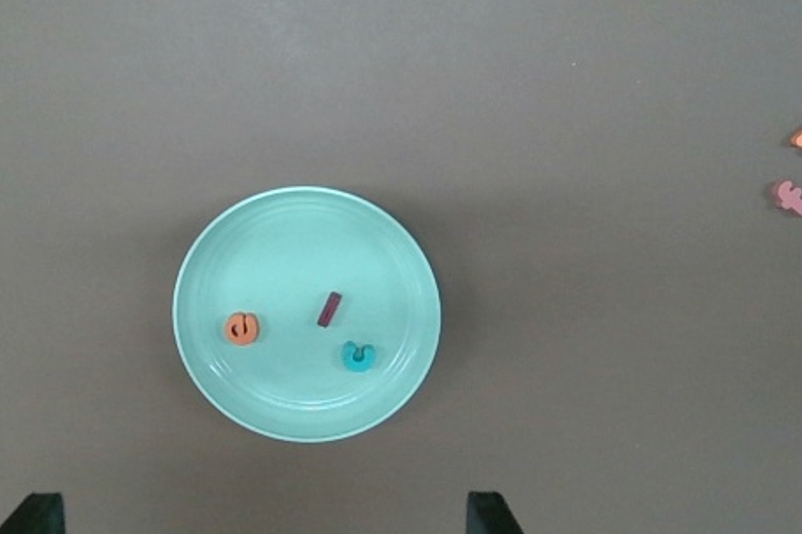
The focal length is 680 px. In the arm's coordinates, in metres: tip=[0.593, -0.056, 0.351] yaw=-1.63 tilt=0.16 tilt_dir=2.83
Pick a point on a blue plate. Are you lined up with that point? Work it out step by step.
Blue plate: at (292, 246)
Where the gripper would land: (316, 219)
Gap right in the image ≈ -0.018 m
Gap up in the image ≈ -0.021 m
Image right, in the arm's axes = (cos(yaw), sin(yaw)) = (cos(-1.63), sin(-1.63)) = (-0.059, -0.998)
Image up, in the arm's axes = (-sin(yaw), cos(yaw)) = (0.998, -0.059)
Move = gap right × image right + gap up × image up = -0.018 × (-0.059, -0.998) + (-0.021) × (0.998, -0.059) = (-0.020, 0.019) m
Goal = tip + move = (0.593, -0.056) + (-0.020, 0.019) = (0.573, -0.037) m
Distance to move = √((-0.020)² + 0.019²) = 0.028 m
Lined up (within 0.02 m)? 0.028 ≥ 0.02, so no
